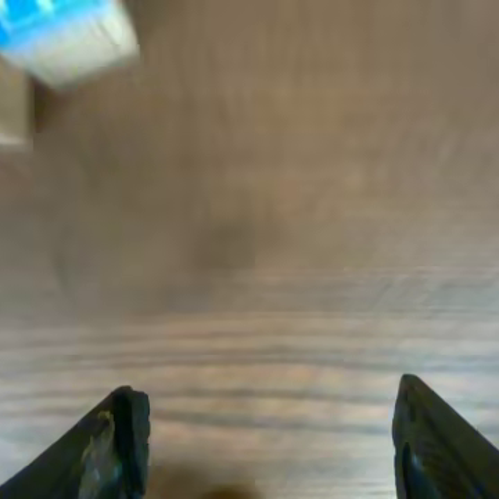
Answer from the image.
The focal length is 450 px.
1. Compared with the left side of the image, does the right side show less or more of the blue-topped block near <56, 33>?
less
2. If a perception system reported the blue-topped block near <56, 33>'s side relative to the gripper in the camera view with left and right swapped by a bug, which side would it report, left or right?
right
